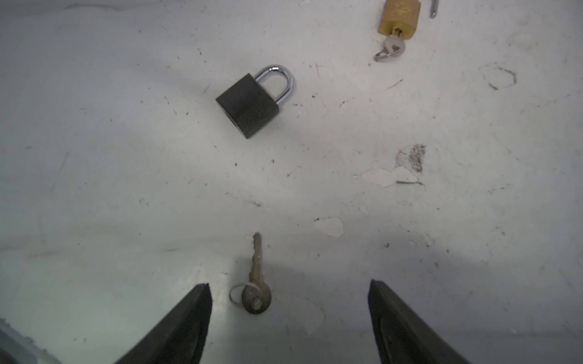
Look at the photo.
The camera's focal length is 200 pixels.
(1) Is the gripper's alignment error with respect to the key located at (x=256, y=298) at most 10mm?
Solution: no
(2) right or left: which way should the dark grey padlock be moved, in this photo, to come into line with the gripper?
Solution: right
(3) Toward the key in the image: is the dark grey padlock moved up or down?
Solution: down
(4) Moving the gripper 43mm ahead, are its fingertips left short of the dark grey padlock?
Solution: yes
